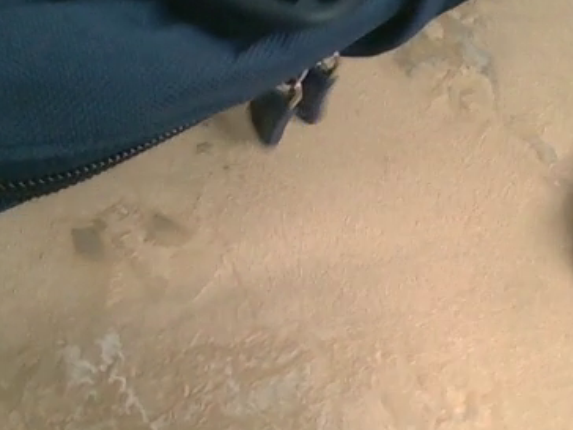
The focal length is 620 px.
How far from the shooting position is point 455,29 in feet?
0.771

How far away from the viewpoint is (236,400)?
0.151 m

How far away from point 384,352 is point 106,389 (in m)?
0.075

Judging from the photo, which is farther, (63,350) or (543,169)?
(543,169)

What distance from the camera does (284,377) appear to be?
6.19 inches

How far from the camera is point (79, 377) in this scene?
14.1 cm

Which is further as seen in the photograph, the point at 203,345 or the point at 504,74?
the point at 504,74

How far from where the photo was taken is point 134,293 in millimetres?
154

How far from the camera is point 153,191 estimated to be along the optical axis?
0.167 meters

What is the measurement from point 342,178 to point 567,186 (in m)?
0.089

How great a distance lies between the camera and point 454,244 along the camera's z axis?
194 mm

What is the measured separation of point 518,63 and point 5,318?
0.200 metres

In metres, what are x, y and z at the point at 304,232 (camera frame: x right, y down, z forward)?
(0.005, 0.005, 0.178)

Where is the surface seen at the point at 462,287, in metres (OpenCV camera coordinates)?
(0.054, 0.022, 0.188)

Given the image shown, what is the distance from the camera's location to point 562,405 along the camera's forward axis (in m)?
0.182

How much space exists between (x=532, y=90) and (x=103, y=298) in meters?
0.176
